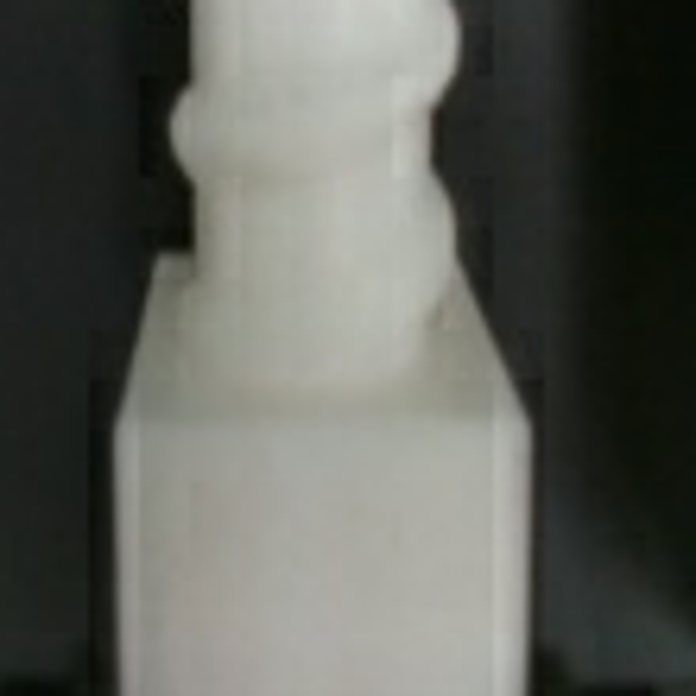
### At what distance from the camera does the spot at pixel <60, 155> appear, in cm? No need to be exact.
10 centimeters

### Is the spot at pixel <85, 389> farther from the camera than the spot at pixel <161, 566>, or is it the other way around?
the spot at pixel <85, 389>

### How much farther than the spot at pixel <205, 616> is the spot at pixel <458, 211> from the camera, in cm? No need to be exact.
4 centimeters

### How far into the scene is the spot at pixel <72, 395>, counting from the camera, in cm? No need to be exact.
10 centimeters

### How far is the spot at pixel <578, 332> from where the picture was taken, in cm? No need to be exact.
11 centimeters

